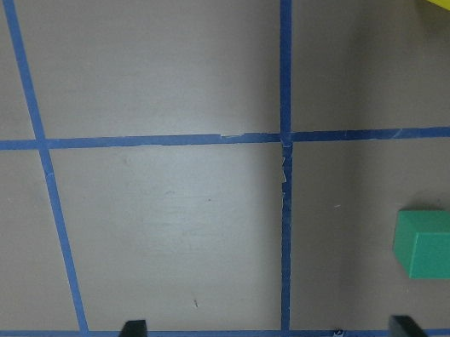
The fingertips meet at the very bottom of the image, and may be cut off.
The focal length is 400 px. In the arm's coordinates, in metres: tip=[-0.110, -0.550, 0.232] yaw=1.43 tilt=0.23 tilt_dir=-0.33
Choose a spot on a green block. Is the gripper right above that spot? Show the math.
Green block: pixel (431, 239)
Spot straight below the gripper: (258, 162)
Offset right in the picture: about 0.156 m
Offset up in the picture: about -0.062 m
Picture right, in the arm's axes = (cos(yaw), sin(yaw)) = (cos(1.43), sin(1.43)) = (0.140, 0.990)
Picture up, in the arm's axes = (-sin(yaw), cos(yaw)) = (-0.990, 0.140)
Move = offset right * picture right + offset up * picture up = 0.156 * (0.140, 0.990) + (-0.062) * (-0.990, 0.140) = (0.083, 0.146) m
New position = tip + move = (-0.110, -0.550) + (0.083, 0.146) = (-0.027, -0.404) m
Distance to move = sqrt(0.083^2 + 0.146^2) = 0.168 m
Lined up (within 0.02 m)? 0.168 >= 0.02, so no
